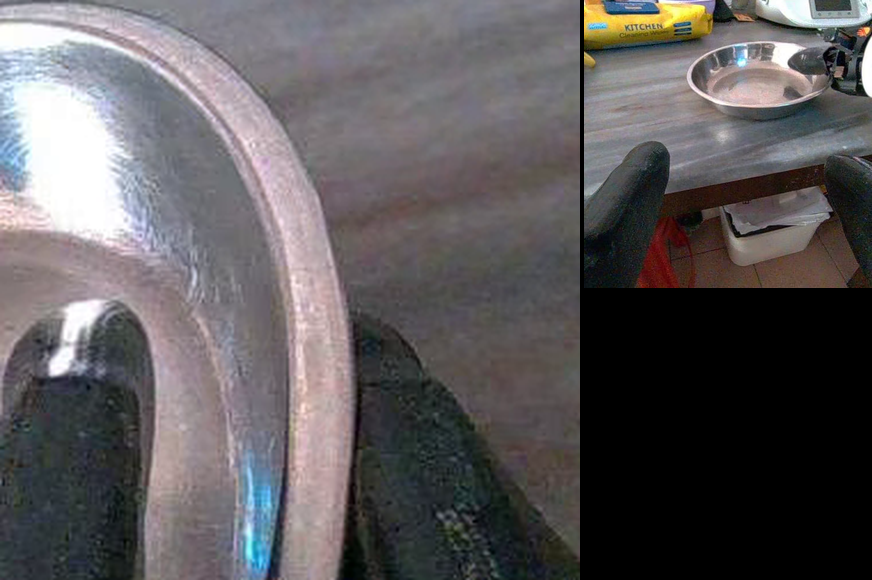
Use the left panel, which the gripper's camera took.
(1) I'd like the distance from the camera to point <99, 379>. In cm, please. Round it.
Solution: About 8 cm from the camera.
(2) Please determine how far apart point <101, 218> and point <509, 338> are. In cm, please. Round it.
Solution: Straight line: 7 cm.
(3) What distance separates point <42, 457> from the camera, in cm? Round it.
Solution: It's roughly 7 cm from the lens.
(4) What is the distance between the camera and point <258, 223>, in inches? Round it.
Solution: It's about 4 in away.
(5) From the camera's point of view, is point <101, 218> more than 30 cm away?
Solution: No.
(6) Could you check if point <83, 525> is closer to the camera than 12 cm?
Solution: Yes.
